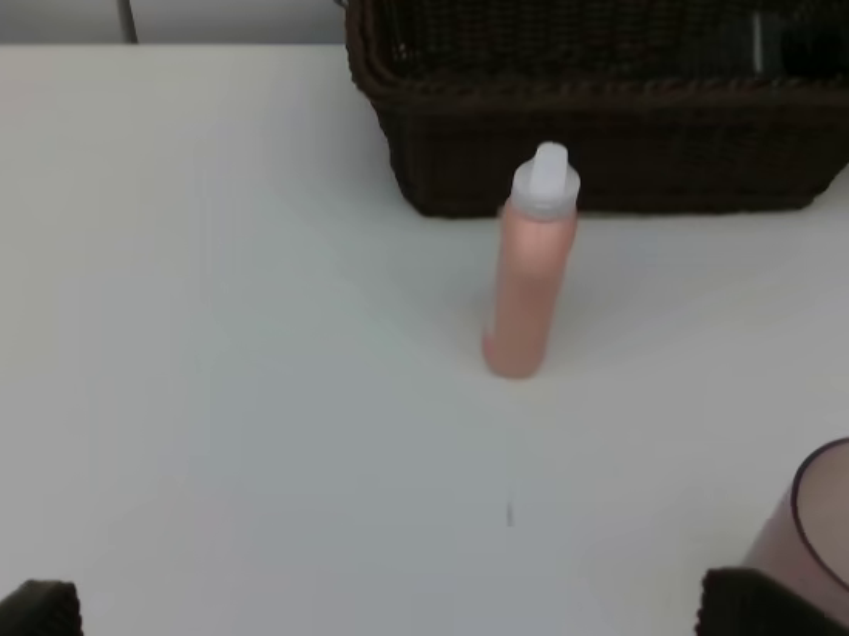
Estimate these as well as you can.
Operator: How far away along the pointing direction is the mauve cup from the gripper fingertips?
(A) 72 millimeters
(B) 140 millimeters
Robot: B
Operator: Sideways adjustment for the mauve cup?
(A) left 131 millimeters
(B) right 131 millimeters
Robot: B
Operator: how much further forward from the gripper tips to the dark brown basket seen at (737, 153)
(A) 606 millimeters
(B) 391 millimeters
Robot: B
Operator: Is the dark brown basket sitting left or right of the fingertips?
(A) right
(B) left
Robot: A
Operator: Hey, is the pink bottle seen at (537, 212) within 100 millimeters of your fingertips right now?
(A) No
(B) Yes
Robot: A
